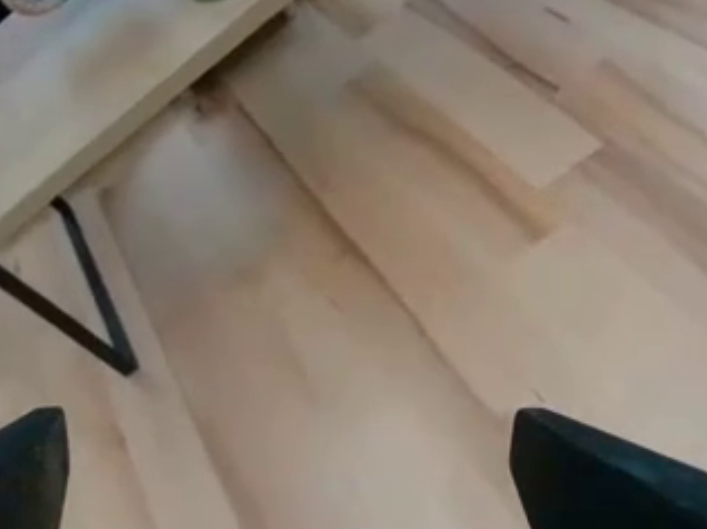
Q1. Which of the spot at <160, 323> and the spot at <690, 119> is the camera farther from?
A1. the spot at <160, 323>

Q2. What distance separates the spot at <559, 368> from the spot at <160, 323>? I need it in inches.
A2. 10 in

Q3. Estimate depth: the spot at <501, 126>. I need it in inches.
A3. 18 in

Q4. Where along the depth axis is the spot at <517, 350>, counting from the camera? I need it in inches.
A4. 15 in

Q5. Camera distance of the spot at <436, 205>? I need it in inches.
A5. 17 in

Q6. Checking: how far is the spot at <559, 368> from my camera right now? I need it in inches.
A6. 14 in

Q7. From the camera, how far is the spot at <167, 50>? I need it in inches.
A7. 14 in

